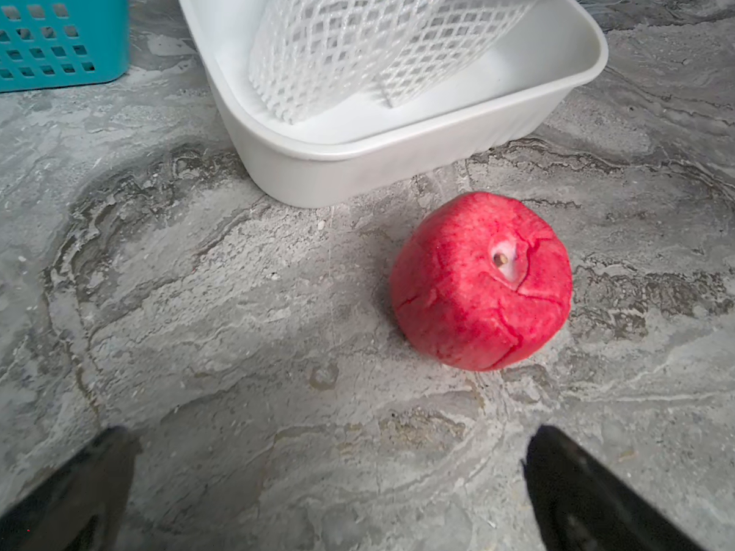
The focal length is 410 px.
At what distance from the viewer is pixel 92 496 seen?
7.9cm

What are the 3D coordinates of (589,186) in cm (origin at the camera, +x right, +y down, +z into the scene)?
(15.2, -5.9, 29.2)

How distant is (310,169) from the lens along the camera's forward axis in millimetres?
184

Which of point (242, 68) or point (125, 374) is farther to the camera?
point (242, 68)

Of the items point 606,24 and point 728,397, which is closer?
point 728,397

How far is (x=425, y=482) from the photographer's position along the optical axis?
0.637ft

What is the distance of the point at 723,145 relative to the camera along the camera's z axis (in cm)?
34.4

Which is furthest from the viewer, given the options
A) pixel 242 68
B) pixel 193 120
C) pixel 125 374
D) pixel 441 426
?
pixel 242 68

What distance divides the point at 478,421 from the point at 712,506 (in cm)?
11.5

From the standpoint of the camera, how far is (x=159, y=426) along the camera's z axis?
17.6cm

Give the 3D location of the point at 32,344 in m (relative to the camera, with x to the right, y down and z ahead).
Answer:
(-0.149, 0.029, 0.175)

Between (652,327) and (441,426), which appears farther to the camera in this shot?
(652,327)

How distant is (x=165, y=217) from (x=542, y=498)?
0.199 metres

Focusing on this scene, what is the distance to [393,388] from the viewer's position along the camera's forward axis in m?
0.206

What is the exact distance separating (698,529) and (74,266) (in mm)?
314

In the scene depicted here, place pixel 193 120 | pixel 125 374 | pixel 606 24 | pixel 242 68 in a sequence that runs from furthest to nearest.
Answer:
pixel 606 24
pixel 242 68
pixel 193 120
pixel 125 374

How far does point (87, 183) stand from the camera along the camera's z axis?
209 mm

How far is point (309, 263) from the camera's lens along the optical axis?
0.221 m

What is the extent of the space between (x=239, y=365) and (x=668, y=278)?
0.261 metres

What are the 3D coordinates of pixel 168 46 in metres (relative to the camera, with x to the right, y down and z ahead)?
(-0.138, -0.149, 0.258)

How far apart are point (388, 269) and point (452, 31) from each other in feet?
0.468

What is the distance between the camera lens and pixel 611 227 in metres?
0.280

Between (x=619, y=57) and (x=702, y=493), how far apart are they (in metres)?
0.321
